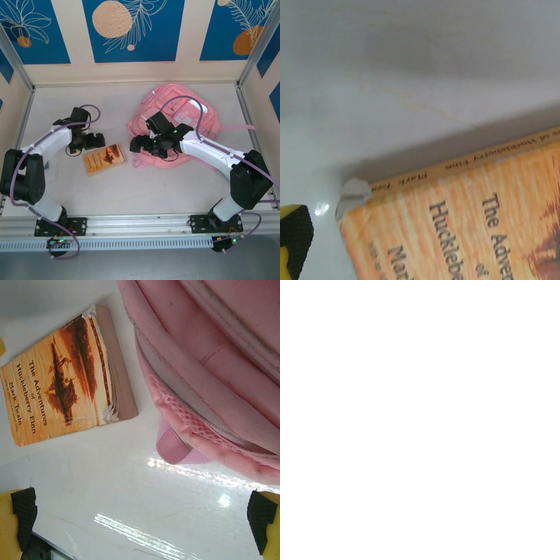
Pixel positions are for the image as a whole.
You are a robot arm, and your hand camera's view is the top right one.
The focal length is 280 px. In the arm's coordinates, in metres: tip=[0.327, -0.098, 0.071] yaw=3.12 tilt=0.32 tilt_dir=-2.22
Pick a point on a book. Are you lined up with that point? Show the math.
Book: pixel (518, 193)
Going straight down, the gripper lands at: (435, 175)
Error right in the picture: about 0.039 m
Error up in the picture: about -0.011 m
Picture right, in the arm's axes = (cos(yaw), sin(yaw)) = (cos(3.12), sin(3.12)) = (-1.000, 0.022)
Picture up, in the arm's axes = (-sin(yaw), cos(yaw)) = (-0.022, -1.000)
Move = error right * picture right + error up * picture up = 0.039 * (-1.000, 0.022) + (-0.011) * (-0.022, -1.000) = (-0.039, 0.012) m
New position = tip + move = (0.327, -0.098) + (-0.039, 0.012) = (0.288, -0.086) m
Distance to move = sqrt((-0.039)^2 + 0.012^2) = 0.041 m
Lined up (within 0.02 m)? 0.041 >= 0.02, so no
